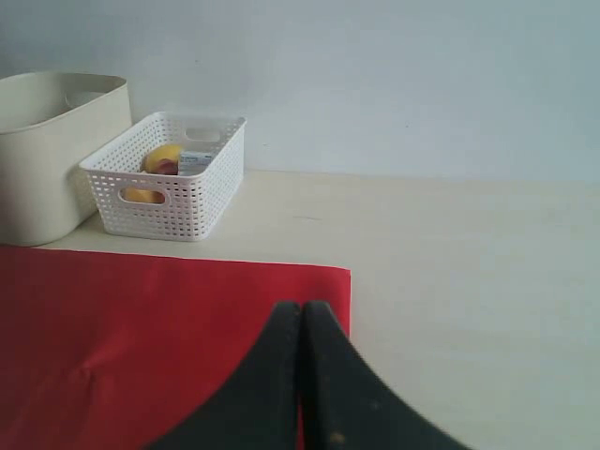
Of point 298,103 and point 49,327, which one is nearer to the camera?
point 49,327

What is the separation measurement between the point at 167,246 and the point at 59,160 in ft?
0.490

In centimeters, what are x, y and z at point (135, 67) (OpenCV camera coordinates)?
(-23.5, -20.0, 67.1)

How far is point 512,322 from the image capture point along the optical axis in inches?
17.00

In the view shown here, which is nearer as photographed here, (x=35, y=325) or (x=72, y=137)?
(x=35, y=325)

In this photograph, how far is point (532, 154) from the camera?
2.192 feet

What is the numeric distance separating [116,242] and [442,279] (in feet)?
1.218

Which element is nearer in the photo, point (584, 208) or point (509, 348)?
point (509, 348)

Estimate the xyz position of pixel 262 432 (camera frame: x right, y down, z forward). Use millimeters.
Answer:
(-5, 31, 64)

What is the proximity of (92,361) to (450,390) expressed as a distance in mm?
287

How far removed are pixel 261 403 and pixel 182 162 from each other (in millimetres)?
533

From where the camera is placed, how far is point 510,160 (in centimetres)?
67.7

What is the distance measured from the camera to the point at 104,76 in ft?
2.187

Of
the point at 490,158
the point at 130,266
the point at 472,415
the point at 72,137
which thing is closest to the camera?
the point at 472,415

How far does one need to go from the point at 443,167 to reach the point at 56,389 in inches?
22.12

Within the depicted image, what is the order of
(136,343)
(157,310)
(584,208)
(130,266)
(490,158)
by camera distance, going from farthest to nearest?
(490,158) > (584,208) > (130,266) > (157,310) > (136,343)

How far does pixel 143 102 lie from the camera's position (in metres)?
0.697

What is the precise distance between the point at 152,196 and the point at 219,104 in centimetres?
21.7

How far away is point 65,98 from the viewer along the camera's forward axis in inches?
27.39

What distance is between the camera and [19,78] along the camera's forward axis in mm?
650

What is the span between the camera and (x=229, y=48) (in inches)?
25.18

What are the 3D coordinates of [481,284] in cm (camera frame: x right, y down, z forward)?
(18.9, 8.1, 48.1)

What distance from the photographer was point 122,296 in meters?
0.443
